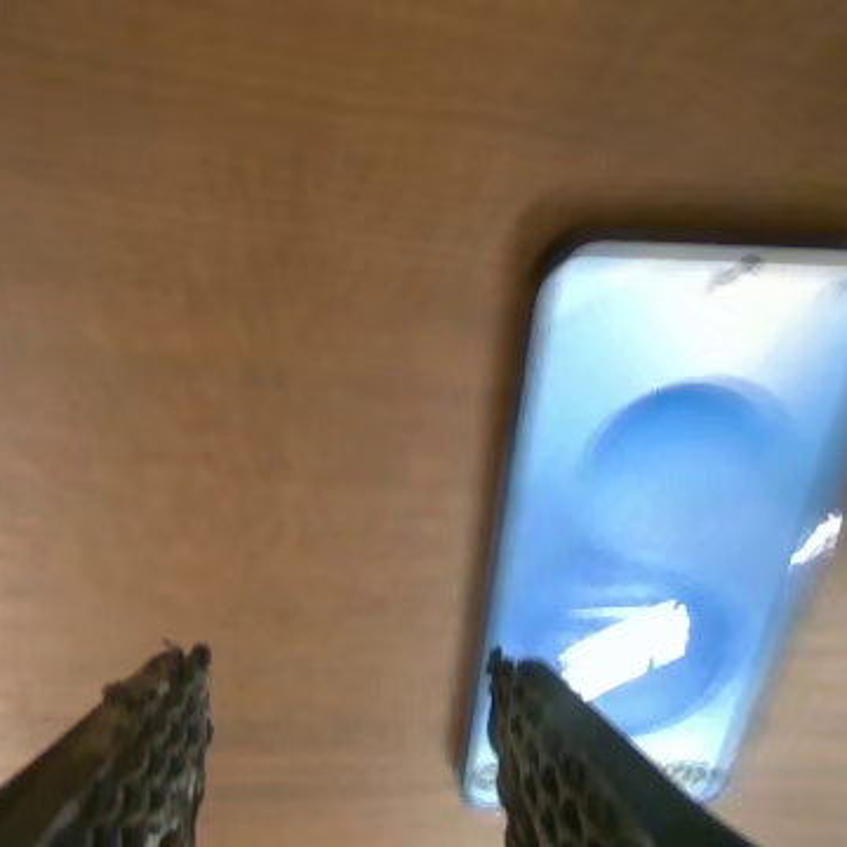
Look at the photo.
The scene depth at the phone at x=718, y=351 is 0.151 m.
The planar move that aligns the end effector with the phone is 0.070 m to the right and 0.019 m up.
